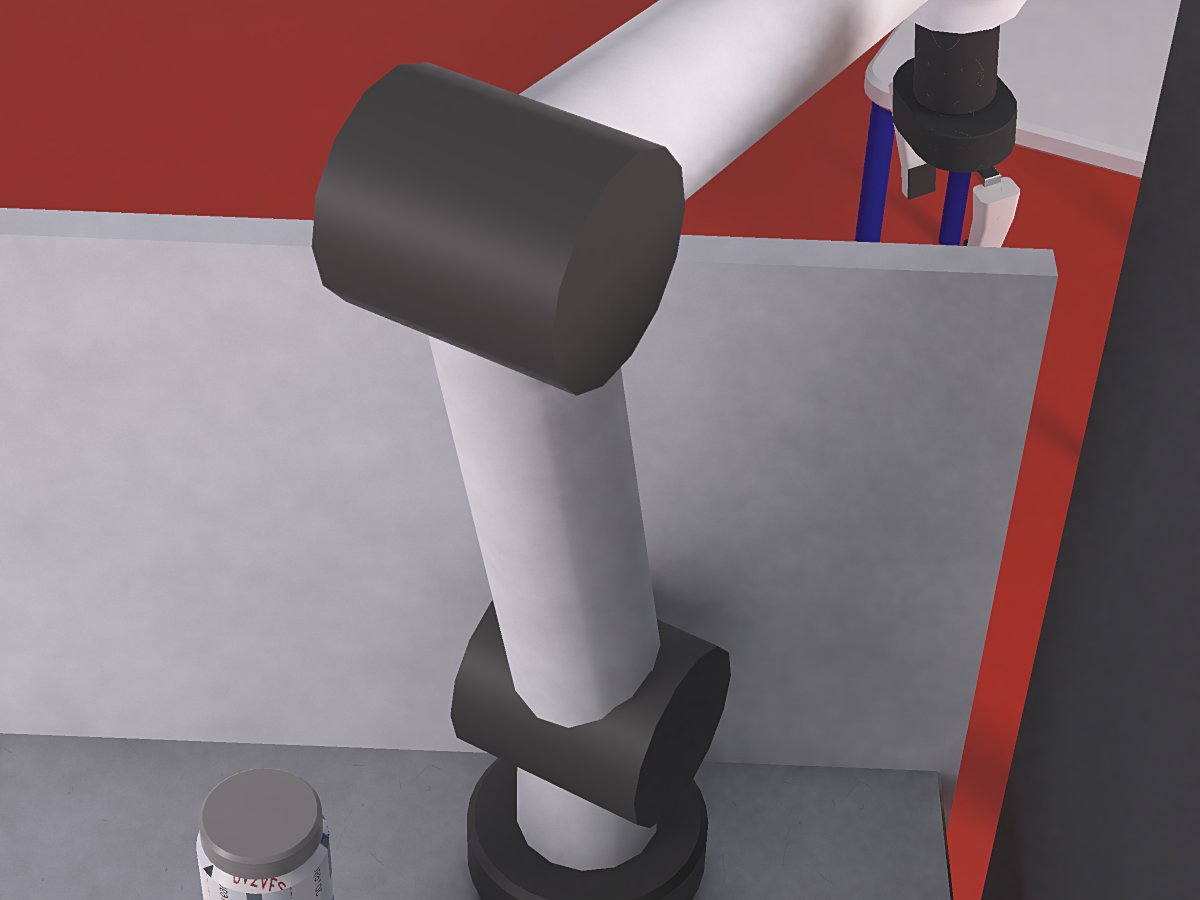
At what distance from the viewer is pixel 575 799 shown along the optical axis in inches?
43.81

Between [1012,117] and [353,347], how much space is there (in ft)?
1.40

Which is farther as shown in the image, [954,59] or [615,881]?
[954,59]

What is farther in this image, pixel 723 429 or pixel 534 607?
pixel 723 429

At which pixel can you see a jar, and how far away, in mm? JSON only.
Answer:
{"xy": [264, 839], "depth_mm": 1025}

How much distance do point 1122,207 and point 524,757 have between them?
2.11 meters

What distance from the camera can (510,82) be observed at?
10.513 ft

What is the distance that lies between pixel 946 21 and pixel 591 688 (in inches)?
16.64

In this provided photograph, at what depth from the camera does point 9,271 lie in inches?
40.92

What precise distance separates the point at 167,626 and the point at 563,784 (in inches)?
9.44

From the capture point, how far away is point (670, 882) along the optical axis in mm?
1145

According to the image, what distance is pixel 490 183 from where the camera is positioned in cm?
79.6

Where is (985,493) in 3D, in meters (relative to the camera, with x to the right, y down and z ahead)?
(0.188, 0.021, 1.112)

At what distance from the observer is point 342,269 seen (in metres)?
0.83

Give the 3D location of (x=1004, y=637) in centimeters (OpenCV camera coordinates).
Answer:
(42.9, 19.9, 242.0)

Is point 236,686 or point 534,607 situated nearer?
point 534,607

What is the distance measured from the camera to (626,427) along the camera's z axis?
0.94 metres

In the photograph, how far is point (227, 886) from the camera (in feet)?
3.38
